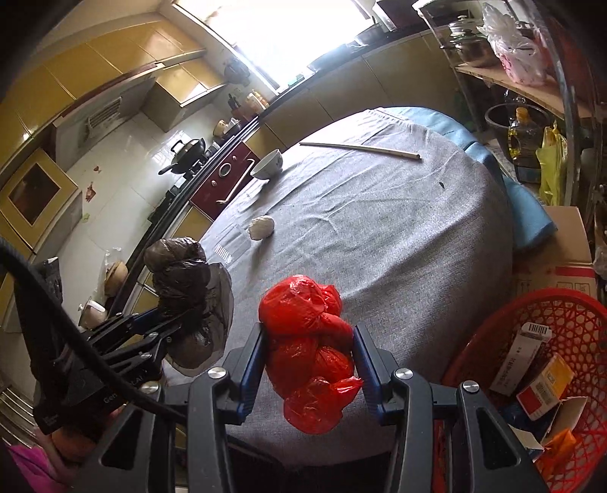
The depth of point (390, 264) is 22.3 cm.
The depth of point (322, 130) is 68.9 cm.
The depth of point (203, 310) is 19.3 cm.
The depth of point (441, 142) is 25.2 cm.
